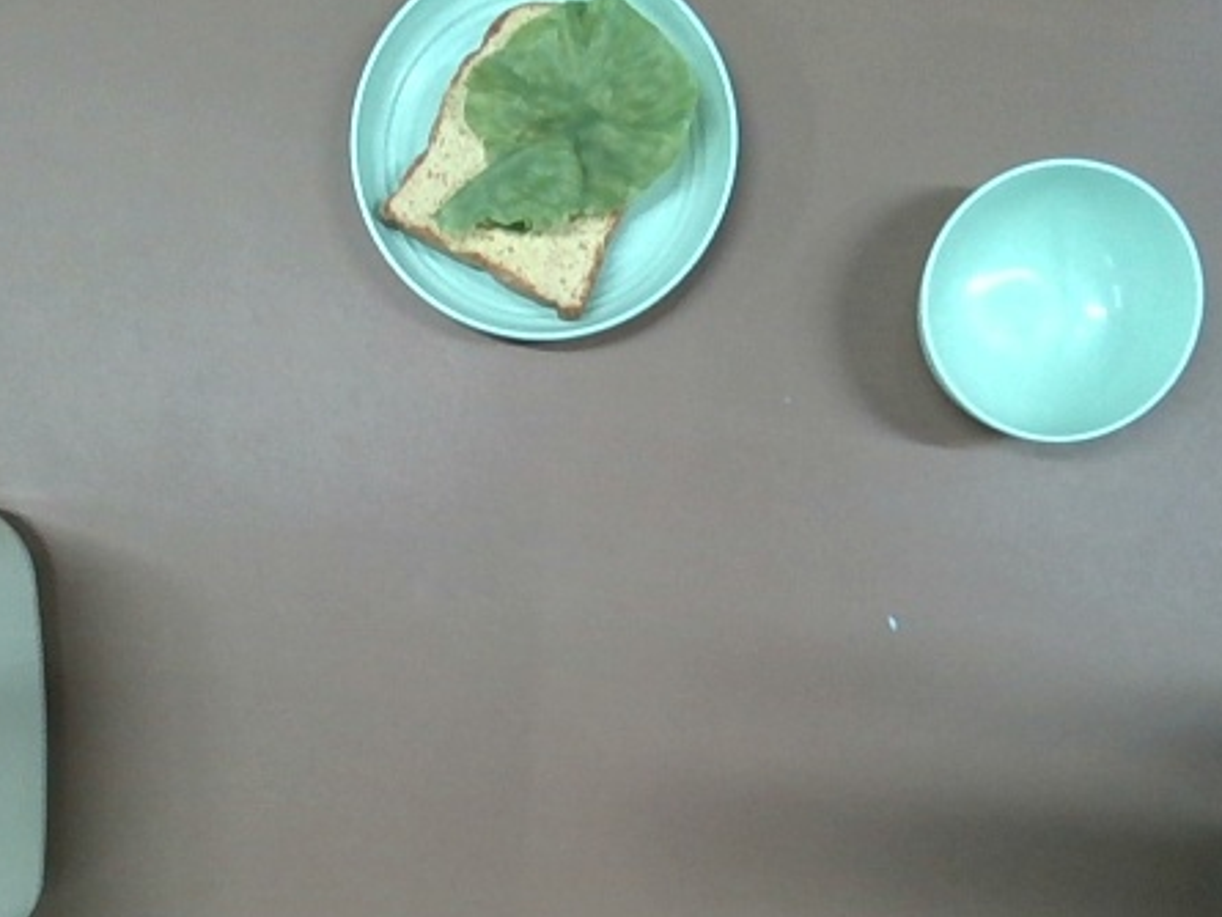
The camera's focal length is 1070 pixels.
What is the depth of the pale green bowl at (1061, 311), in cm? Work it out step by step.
Real size ≈ 13.8 cm
Edges: (1061, 160), (1061, 440)
Size in pixels = 440 - 160 = 280 px
Distance = focal length · real size / size in pixels = 1070 · 13.8 / 280 = 52.7 cm
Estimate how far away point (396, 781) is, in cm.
60.1
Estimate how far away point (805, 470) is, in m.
0.579
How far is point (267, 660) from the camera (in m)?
0.599
